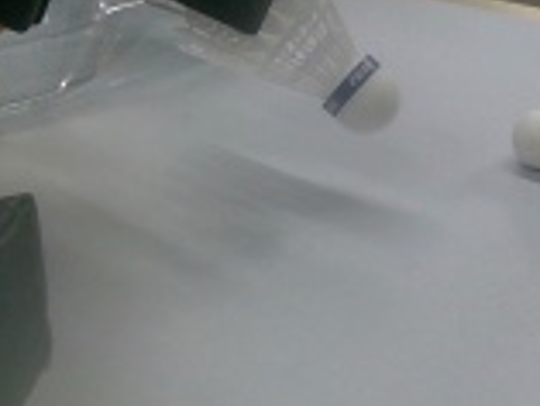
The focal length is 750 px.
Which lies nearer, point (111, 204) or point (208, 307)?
point (208, 307)

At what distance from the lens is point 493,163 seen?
12.30 inches

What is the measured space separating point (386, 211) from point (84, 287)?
0.11 metres

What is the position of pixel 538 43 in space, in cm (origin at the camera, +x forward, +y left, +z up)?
(44.2, -16.5, 9.8)

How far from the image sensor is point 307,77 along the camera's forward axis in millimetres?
260

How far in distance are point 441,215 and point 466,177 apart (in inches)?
1.27

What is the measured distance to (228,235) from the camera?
0.905 feet

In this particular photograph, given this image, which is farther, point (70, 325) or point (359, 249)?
point (359, 249)

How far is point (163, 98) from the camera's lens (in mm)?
390

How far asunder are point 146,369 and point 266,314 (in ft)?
0.13

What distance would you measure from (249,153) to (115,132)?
0.07 metres

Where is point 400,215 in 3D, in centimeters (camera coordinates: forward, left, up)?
(28.2, -5.0, -0.4)

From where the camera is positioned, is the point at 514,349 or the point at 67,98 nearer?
the point at 514,349

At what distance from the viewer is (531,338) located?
0.713 ft

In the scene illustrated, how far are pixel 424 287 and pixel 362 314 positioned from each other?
0.03 metres

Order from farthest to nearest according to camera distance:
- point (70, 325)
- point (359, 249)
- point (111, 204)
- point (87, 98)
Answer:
point (87, 98) → point (111, 204) → point (359, 249) → point (70, 325)

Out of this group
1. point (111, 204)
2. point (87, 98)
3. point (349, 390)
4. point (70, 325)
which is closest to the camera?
point (349, 390)

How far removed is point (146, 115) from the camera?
1.226 feet

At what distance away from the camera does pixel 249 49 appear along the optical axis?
0.843ft

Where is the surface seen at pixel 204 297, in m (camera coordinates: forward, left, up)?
(0.244, 0.020, -0.030)

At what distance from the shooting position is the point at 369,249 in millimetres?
264

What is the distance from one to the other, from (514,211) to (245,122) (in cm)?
13.9

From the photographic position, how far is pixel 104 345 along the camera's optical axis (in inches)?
8.96
